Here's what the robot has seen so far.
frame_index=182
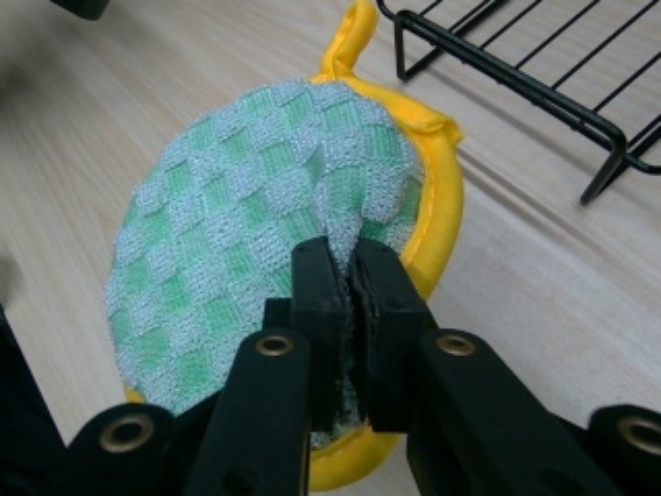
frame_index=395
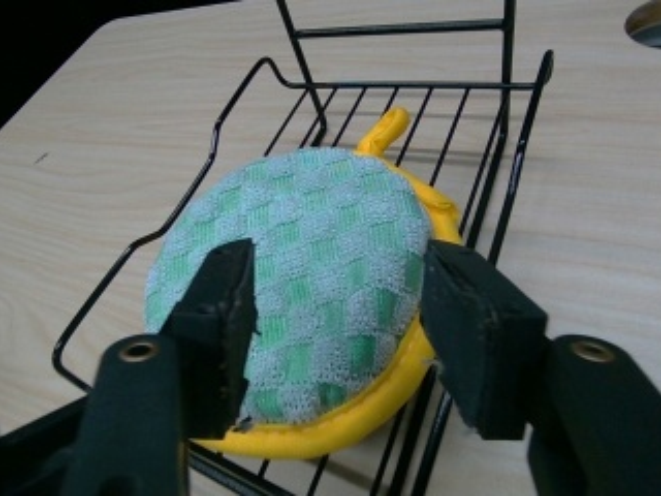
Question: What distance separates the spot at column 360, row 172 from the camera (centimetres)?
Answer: 16.4

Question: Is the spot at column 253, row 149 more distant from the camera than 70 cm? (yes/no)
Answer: No.

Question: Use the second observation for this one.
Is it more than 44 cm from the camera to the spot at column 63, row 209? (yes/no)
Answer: No.

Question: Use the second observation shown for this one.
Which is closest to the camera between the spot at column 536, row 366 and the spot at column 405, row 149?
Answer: spot at column 536, row 366

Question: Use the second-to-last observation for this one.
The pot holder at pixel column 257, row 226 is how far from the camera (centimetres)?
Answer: 10.7

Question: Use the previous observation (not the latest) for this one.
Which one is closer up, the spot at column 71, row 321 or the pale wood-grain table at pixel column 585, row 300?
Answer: pale wood-grain table at pixel column 585, row 300

